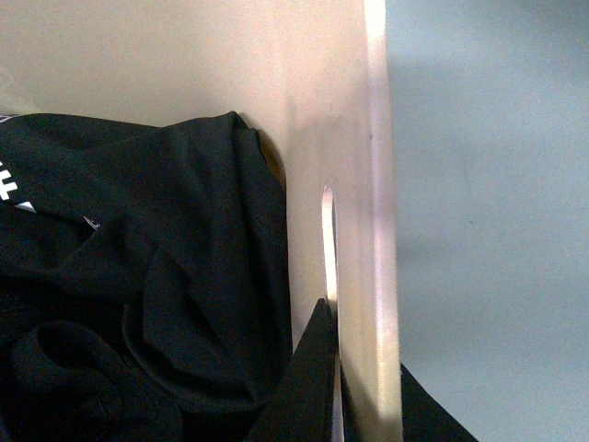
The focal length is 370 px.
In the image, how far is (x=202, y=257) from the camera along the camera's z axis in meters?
0.185

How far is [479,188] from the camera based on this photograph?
353 millimetres

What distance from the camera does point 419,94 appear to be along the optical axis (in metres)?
0.359

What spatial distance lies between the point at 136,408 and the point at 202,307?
0.072m

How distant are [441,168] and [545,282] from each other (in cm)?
14.6

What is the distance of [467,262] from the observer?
340mm

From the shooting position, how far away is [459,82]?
36.6 cm

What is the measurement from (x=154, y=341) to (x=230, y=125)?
118 millimetres

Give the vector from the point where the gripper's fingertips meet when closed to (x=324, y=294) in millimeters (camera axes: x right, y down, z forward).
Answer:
(0, -4, 1)

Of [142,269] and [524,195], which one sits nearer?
[142,269]

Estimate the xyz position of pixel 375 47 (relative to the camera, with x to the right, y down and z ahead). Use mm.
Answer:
(13, -30, 61)

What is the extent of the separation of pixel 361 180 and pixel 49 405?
219 millimetres

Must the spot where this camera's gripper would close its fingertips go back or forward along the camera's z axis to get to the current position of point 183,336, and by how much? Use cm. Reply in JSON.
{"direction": "forward", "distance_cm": 8.3}

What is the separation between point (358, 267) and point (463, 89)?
366mm

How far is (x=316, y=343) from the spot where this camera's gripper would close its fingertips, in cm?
2.3

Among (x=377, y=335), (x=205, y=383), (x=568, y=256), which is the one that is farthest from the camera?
(x=568, y=256)

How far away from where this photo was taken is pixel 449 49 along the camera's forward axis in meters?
0.366

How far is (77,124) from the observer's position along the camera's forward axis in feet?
0.673

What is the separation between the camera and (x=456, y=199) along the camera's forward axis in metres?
0.348

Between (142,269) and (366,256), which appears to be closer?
(366,256)

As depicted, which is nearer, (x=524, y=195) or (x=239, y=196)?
(x=239, y=196)

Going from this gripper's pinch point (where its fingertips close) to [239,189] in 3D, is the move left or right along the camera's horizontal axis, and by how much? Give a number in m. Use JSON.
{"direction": "left", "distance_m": 0.037}

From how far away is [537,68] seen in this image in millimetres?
373

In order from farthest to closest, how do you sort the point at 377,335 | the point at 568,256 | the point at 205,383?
the point at 568,256
the point at 205,383
the point at 377,335

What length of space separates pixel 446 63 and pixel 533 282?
0.754 feet

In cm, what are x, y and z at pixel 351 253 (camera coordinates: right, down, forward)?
(1.1, 0.6, 7.3)

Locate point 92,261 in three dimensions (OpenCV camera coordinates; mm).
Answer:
(-110, 19, 197)
